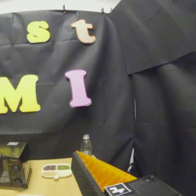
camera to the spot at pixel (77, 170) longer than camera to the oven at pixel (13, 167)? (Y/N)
N.

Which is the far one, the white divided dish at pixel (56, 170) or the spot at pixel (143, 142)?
The spot at pixel (143, 142).

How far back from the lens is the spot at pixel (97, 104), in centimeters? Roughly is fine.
Approximately 109 centimeters.

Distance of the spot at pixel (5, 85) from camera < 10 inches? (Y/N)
N.

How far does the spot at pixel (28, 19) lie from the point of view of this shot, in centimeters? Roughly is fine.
Approximately 97 centimeters.

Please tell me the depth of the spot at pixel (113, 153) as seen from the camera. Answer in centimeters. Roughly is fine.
Approximately 108 centimeters.

